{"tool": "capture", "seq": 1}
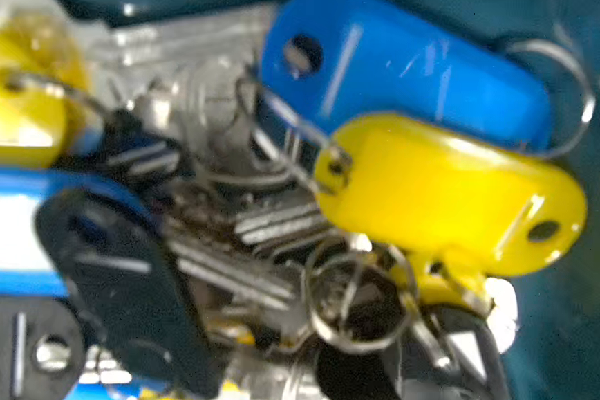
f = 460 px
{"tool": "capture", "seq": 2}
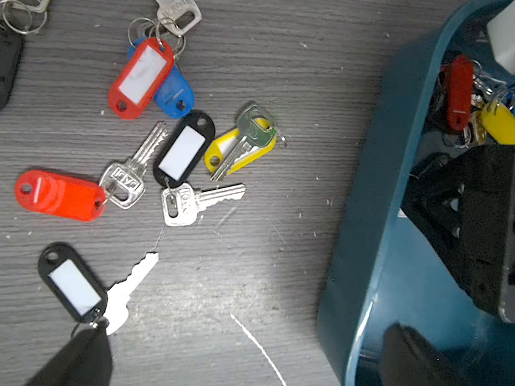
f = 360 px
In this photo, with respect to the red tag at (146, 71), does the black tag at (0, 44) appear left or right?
left

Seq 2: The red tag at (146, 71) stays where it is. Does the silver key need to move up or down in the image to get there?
down

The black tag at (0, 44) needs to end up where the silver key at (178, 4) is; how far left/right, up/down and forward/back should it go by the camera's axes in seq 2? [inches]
4 inches right, 1 inch up, 1 inch forward

